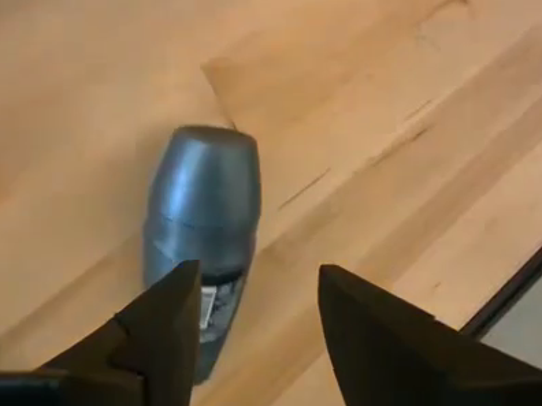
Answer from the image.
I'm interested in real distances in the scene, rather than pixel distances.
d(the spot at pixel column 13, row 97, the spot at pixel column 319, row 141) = 0.15 meters
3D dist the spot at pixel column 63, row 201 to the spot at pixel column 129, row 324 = 0.13 meters
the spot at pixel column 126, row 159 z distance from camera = 0.19 meters
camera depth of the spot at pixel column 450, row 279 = 0.31 meters
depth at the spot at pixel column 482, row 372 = 0.06 meters
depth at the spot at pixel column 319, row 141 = 0.24 meters
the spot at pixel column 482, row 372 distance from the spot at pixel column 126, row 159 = 0.16 meters
